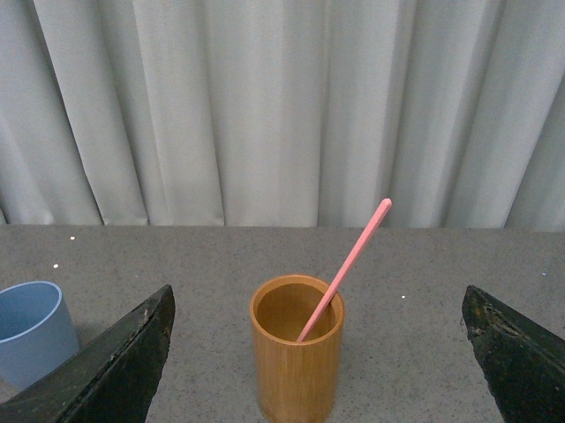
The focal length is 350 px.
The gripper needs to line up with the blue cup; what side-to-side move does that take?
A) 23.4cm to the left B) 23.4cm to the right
A
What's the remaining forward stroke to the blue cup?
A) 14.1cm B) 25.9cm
A
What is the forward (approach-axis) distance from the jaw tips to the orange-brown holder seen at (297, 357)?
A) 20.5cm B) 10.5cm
B
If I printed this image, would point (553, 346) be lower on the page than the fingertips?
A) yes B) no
A
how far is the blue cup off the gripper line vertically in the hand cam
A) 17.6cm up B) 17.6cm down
B
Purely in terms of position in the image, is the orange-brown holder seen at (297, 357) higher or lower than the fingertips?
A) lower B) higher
A
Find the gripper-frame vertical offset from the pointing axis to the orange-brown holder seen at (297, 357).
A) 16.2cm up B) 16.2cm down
B
